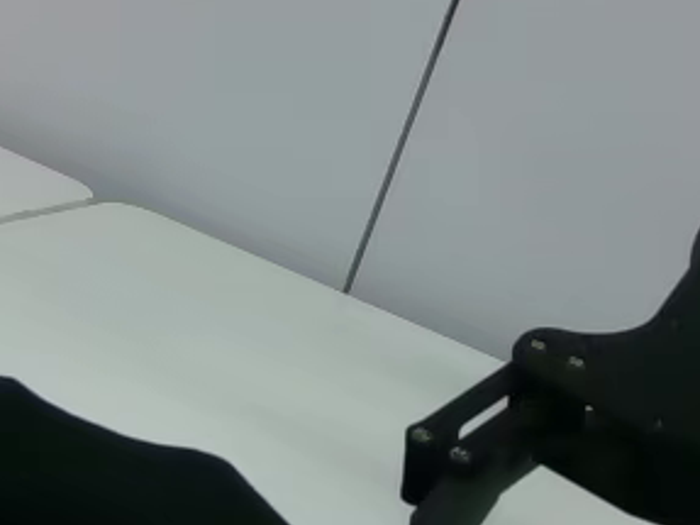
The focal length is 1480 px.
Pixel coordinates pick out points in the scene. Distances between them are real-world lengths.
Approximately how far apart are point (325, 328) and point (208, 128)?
0.595ft

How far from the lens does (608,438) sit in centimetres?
36.8

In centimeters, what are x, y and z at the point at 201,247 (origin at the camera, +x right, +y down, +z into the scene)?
(-9.0, -0.9, 89.8)

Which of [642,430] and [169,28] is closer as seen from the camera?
[642,430]

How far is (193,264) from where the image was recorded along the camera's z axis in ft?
2.80

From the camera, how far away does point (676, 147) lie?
0.87 m

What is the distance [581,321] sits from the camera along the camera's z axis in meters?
0.90

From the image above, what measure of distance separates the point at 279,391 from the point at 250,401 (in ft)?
0.10

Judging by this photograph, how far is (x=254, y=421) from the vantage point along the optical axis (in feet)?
2.13

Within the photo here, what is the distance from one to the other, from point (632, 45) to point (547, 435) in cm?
53.3

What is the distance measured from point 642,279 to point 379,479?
1.003ft

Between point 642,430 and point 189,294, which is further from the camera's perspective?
point 189,294

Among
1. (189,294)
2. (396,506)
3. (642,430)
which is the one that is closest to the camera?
(642,430)

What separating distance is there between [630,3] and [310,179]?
0.688 ft

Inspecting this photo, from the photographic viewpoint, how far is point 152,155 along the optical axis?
37.37 inches

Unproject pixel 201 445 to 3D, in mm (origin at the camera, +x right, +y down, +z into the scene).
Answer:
(-61, 75, 604)

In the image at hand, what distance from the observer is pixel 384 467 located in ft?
2.15

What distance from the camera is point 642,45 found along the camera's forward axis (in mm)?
870

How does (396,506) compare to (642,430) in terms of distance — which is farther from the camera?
(396,506)

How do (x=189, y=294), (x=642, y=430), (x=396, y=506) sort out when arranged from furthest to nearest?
(x=189, y=294)
(x=396, y=506)
(x=642, y=430)

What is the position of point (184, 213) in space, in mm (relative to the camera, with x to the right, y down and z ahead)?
(-106, -32, 948)

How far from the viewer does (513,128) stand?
894mm

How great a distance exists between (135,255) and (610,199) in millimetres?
277
